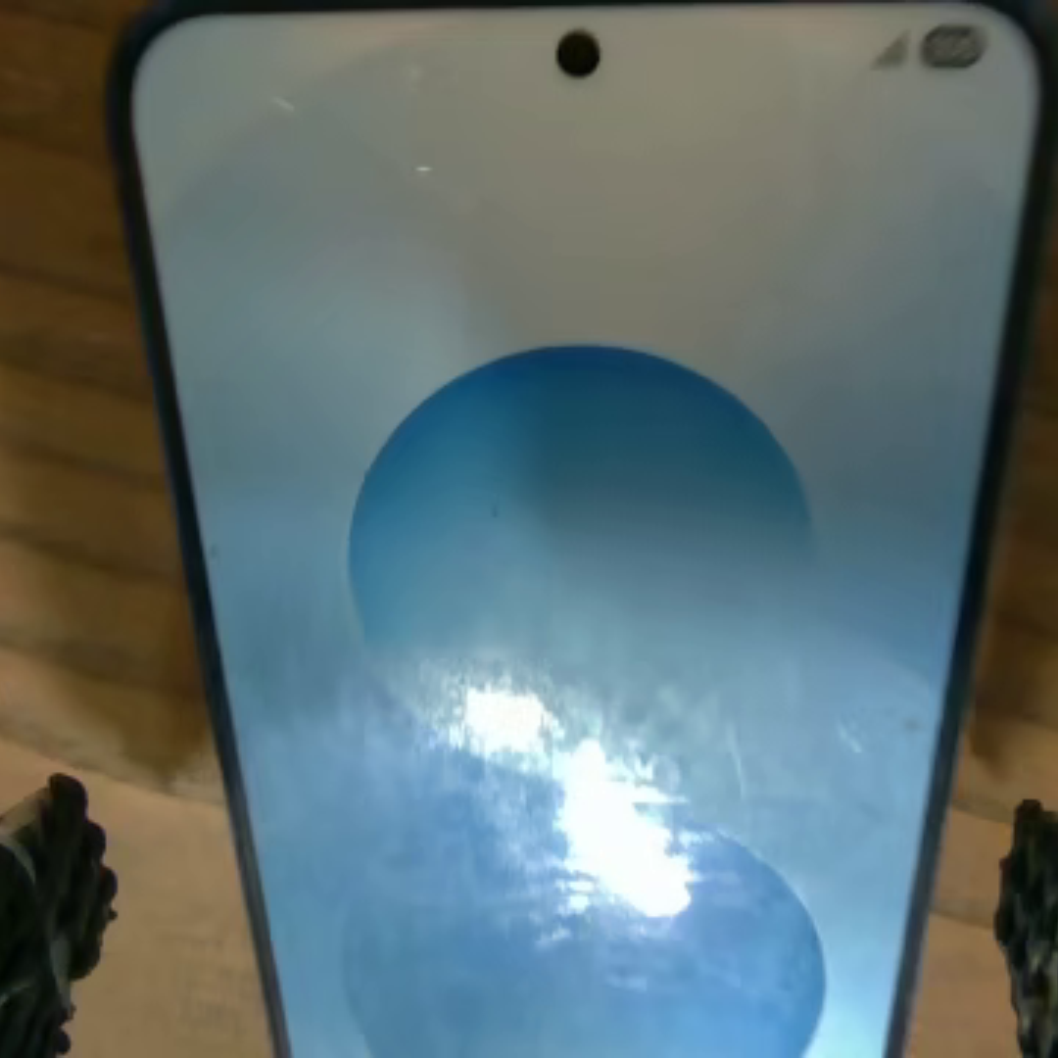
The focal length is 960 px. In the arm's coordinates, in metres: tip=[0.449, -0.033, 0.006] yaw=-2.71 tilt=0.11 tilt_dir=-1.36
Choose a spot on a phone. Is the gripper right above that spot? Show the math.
Phone: pixel (589, 260)
Spot straight below the gripper: (550, 842)
Gap right in the image ≈ 0.003 m
Gap up in the image ≈ 0.058 m
Image right, in the arm's axes = (cos(yaw), sin(yaw)) = (cos(-2.71), sin(-2.71)) = (-0.908, -0.418)
Image up, in the arm's axes = (-sin(yaw), cos(yaw)) = (0.418, -0.908)
Move = gap right × image right + gap up × image up = 0.003 × (-0.908, -0.418) + 0.058 × (0.418, -0.908) = (0.022, -0.054) m
New position = tip + move = (0.449, -0.033) + (0.022, -0.054) = (0.471, -0.087) m
Distance to move = √(0.022² + (-0.054)²) = 0.058 m
Lined up (within 0.02 m)? 0.058 ≥ 0.02, so no
